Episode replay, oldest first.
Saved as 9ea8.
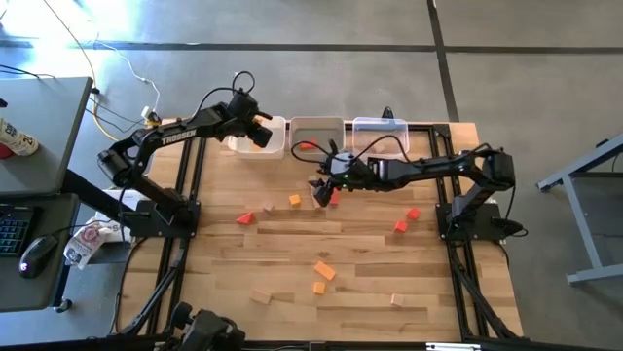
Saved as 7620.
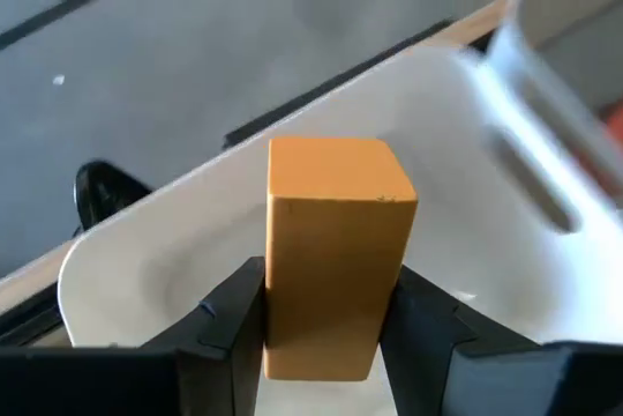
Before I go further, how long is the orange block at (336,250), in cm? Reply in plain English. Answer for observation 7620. It measures roughly 6.3 cm.
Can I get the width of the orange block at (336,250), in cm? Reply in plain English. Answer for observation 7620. Just about 2.9 cm.
